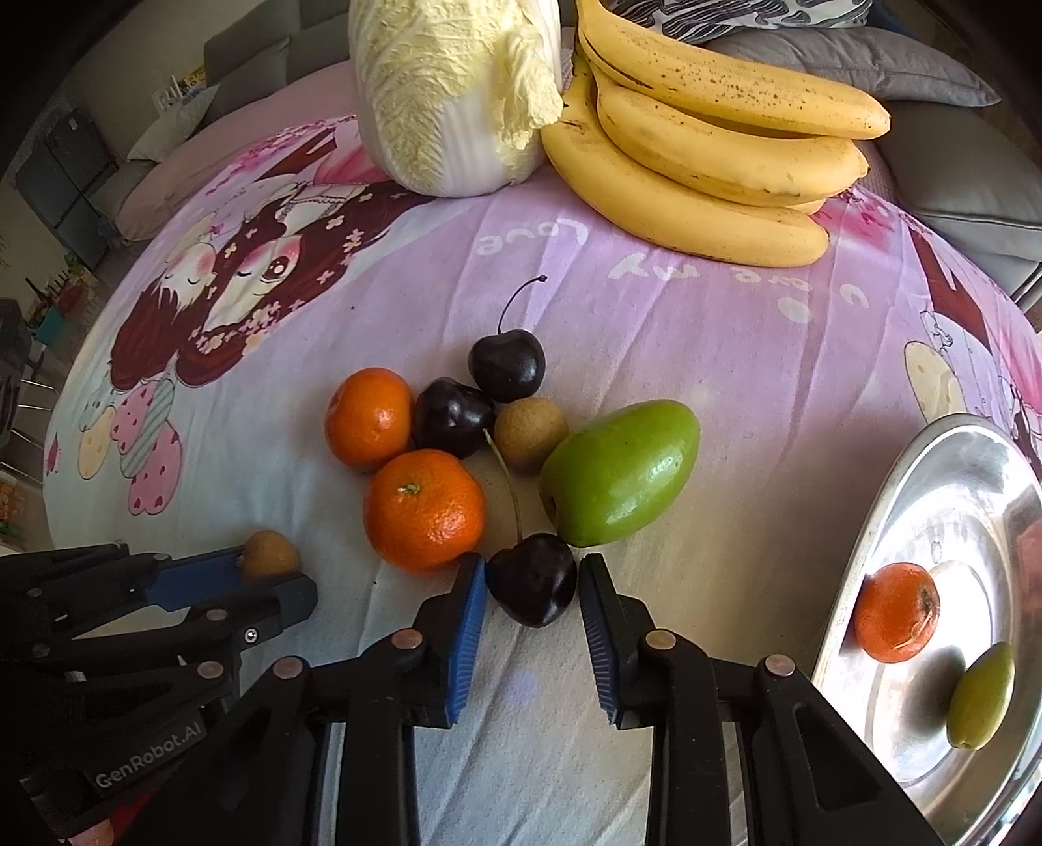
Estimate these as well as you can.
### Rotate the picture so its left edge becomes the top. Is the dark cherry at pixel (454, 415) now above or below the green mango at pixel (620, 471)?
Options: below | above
above

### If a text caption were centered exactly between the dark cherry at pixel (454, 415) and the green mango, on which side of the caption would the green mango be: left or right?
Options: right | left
right

